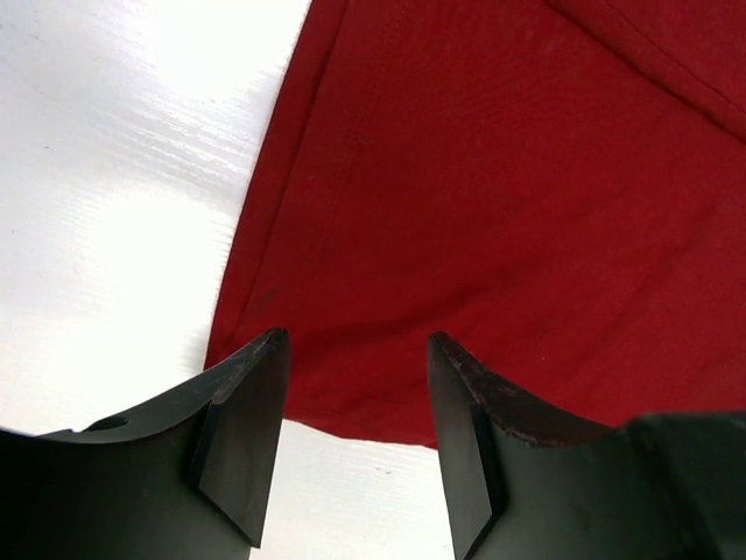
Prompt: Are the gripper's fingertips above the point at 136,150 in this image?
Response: Nope.

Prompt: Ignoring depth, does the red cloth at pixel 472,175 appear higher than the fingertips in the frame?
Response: Yep.

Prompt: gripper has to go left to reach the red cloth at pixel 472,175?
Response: nope

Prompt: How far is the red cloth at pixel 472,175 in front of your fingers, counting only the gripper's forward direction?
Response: Roughly 9.0 cm ahead of the tips.

